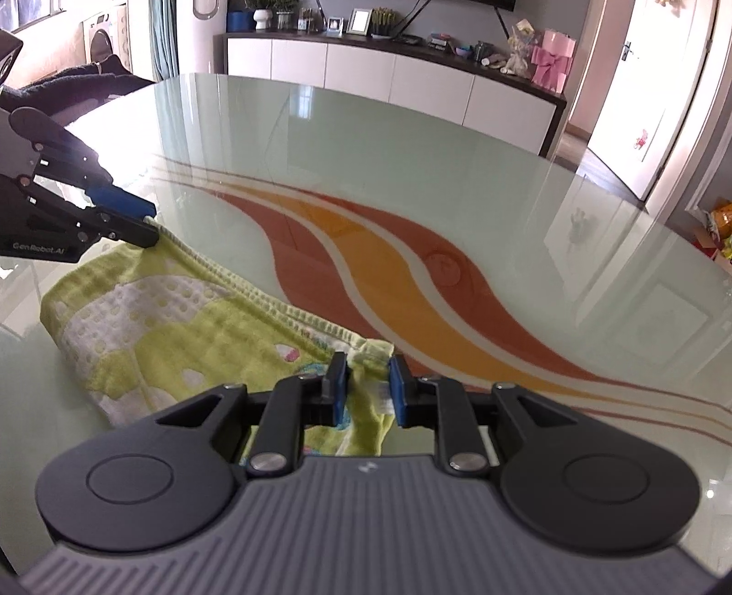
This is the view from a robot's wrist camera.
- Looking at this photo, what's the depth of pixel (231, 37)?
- 1.625 m
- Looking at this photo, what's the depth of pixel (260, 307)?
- 0.189 m
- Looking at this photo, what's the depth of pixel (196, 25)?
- 1.544 m
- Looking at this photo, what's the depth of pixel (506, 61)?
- 1.313 m
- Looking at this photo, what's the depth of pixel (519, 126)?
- 1.283 m
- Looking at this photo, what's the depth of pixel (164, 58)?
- 1.734 m
